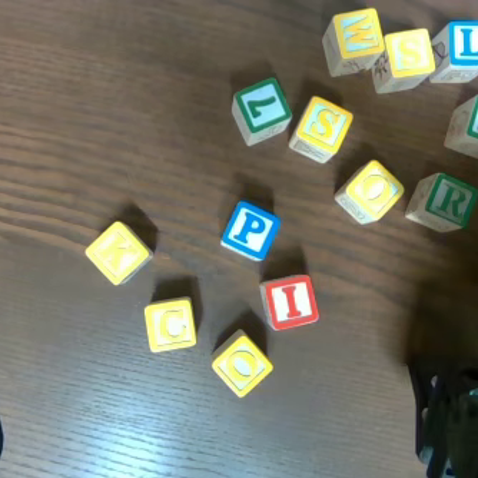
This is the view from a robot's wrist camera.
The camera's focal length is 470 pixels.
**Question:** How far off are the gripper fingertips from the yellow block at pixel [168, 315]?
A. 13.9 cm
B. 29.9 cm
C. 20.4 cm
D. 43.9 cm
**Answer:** C

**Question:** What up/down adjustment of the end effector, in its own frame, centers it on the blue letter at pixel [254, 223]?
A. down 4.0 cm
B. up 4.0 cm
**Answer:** A

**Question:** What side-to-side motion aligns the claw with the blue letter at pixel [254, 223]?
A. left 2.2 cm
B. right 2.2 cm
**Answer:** B

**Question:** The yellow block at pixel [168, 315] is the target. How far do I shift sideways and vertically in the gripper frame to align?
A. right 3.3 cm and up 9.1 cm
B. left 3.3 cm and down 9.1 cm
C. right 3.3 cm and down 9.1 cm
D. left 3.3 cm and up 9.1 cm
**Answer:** B

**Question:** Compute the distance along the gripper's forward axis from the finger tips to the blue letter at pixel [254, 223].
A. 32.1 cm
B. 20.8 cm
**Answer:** B

